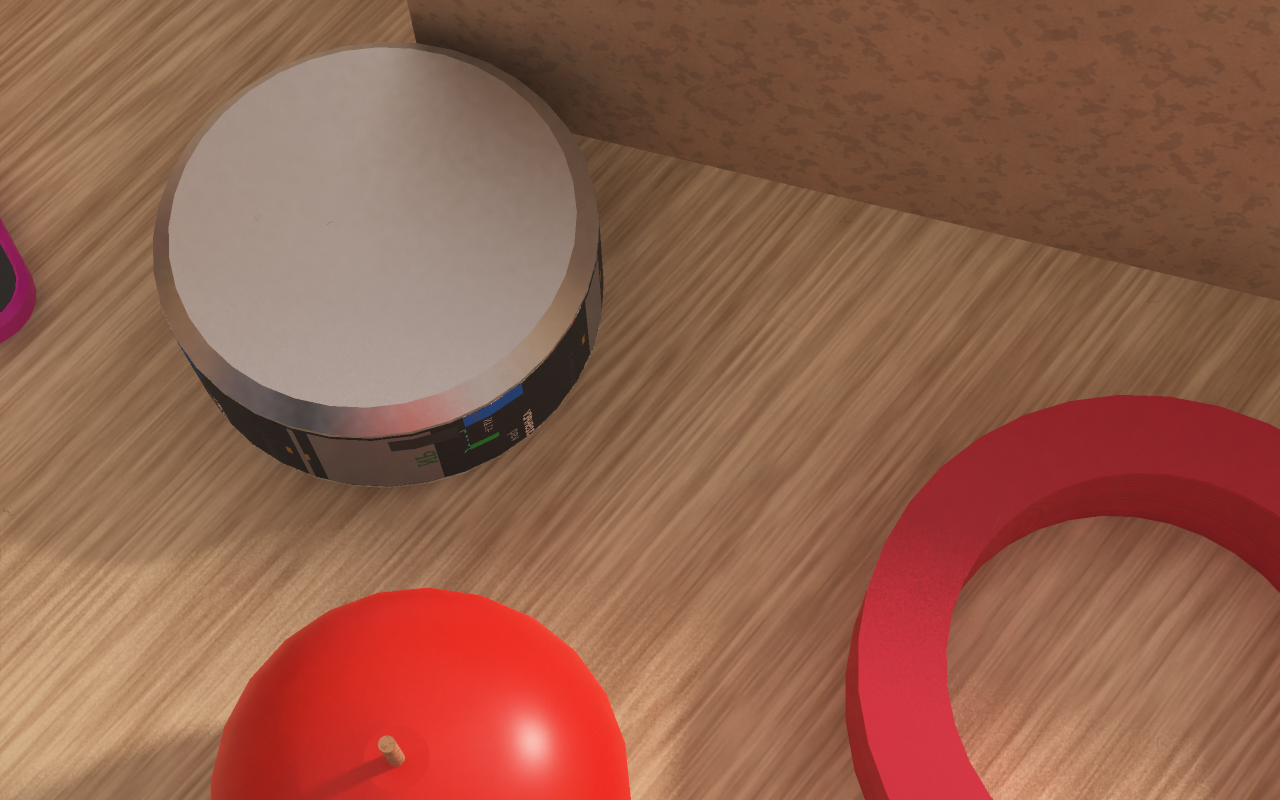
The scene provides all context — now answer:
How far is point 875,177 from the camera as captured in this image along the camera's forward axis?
14.29 inches

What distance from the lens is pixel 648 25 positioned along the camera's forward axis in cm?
33.6

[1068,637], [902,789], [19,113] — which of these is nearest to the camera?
[902,789]

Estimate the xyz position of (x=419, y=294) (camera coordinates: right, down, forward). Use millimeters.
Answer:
(-41, -20, 327)

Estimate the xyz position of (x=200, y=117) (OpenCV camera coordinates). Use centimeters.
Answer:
(-9.5, -6.1, 38.4)

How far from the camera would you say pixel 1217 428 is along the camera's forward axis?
1.071 feet

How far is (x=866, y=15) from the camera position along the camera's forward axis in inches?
12.39

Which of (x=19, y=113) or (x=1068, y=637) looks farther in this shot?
(x=19, y=113)

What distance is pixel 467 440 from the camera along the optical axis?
333 millimetres

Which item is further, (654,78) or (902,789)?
(654,78)

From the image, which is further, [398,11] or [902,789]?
[398,11]

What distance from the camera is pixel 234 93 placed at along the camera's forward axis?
38.6cm

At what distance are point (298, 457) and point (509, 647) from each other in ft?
0.26

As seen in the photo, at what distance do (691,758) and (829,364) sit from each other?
0.279 ft

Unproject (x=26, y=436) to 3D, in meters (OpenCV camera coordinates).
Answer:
(-0.123, 0.007, 0.355)

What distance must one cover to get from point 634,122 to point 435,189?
0.177 feet

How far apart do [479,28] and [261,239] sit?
6.3 cm

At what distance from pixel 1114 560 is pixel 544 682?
125mm

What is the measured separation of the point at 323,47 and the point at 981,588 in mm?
184

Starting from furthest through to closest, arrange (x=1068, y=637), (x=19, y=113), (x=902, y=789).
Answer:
(x=19, y=113) > (x=1068, y=637) > (x=902, y=789)

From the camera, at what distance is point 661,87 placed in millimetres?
355

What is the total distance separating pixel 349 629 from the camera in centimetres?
28.1

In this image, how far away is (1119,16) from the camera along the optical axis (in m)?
0.30
